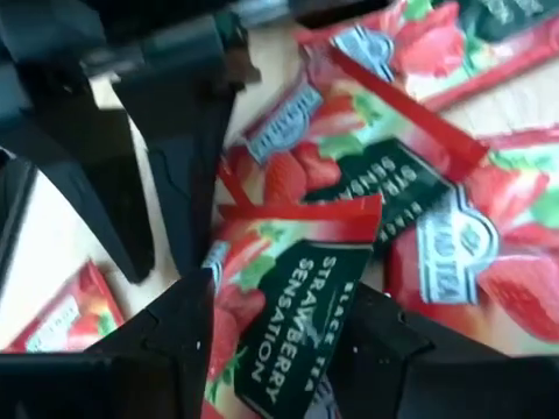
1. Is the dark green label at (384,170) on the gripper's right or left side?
right
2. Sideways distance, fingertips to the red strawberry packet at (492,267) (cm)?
right 5.4
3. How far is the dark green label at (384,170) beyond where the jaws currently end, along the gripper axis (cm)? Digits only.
1.6
